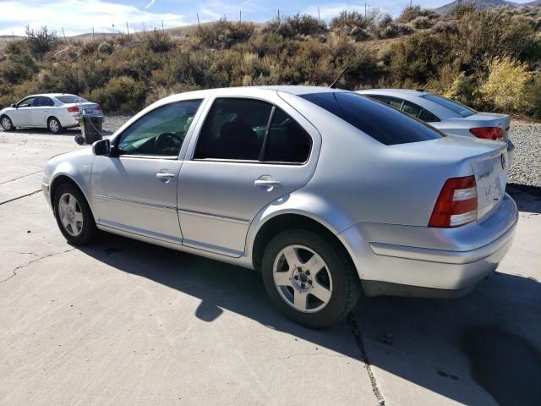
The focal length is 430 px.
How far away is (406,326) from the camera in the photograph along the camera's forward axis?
321 centimetres

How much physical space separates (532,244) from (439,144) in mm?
2401

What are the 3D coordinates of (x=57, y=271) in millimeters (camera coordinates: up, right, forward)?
(-663, -2078, 4195)

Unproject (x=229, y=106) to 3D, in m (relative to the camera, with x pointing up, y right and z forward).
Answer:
(0.80, -0.34, 3.55)

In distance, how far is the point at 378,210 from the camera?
104 inches

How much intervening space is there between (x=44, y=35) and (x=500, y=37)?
36798 mm

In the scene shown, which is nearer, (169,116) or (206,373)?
(206,373)

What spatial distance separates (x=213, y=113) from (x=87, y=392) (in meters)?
2.22

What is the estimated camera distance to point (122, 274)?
4109 mm

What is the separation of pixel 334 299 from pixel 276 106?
1.46 metres

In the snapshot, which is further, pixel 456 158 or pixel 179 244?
pixel 179 244

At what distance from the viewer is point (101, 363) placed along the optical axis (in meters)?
2.83

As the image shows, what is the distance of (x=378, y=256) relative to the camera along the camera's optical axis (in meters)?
2.71

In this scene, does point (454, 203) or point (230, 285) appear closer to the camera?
point (454, 203)

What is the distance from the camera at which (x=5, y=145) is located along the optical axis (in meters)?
13.0

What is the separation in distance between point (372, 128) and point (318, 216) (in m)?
0.77

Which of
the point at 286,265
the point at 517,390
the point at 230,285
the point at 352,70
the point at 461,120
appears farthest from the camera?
the point at 352,70

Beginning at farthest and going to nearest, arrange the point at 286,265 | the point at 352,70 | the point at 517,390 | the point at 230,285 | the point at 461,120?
the point at 352,70 > the point at 461,120 > the point at 230,285 > the point at 286,265 > the point at 517,390

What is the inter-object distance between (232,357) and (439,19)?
92.2ft

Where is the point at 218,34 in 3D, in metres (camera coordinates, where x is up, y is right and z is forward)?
(11.80, -3.64, 30.16)

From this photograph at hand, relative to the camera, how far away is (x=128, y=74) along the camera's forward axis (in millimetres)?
25516

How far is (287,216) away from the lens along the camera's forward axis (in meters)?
3.02

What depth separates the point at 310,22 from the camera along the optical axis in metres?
28.8
